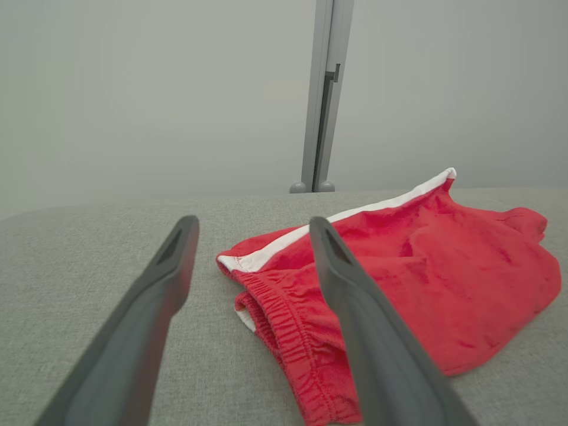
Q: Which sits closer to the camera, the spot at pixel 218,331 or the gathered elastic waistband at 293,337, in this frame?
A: the gathered elastic waistband at 293,337
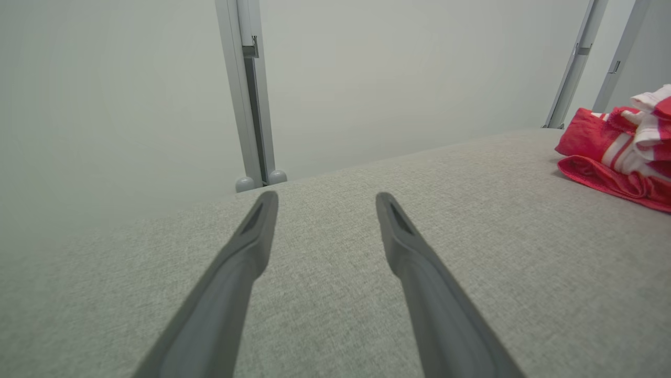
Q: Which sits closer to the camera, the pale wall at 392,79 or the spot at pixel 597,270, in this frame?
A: the spot at pixel 597,270
